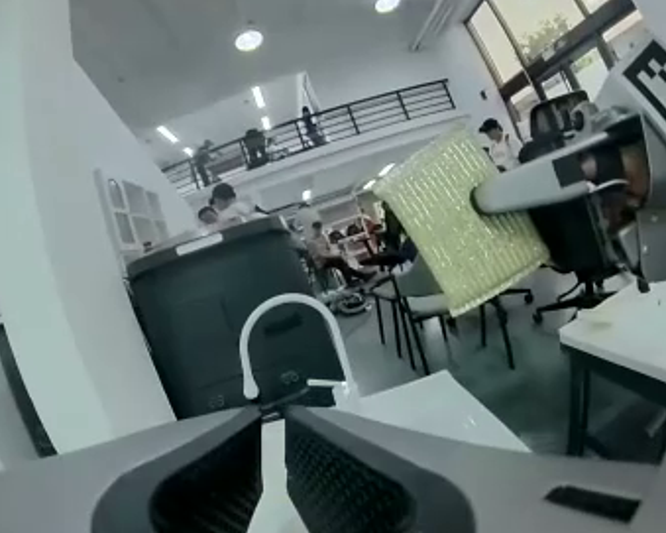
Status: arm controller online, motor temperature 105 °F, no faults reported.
Tell me the distance between the spot at [301, 107] and the spot at [521, 107]. [feet] Just the number. 15.1
I need the actual distance from the spot at [205, 146] to the scrubber @ [458, 223], not the on-screen one. [feet] Just the number. 20.9
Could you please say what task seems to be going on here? A robot gripper is holding a sponge-like pad near a faucet, perhaps for cleaning.
Is the camera closer to the scrubber @ [458, 223] than to the spot at [374, 52]? Write 1 for yes and 0 for no. 1
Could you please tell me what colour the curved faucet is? White
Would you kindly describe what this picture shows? A robot gripper's view of a bright indoor workspace shows another gripper holding a yellow-green sponge-like pad near a white faucet, with chairs, people and a railed upper level in the background.
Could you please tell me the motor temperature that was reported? 105 °F
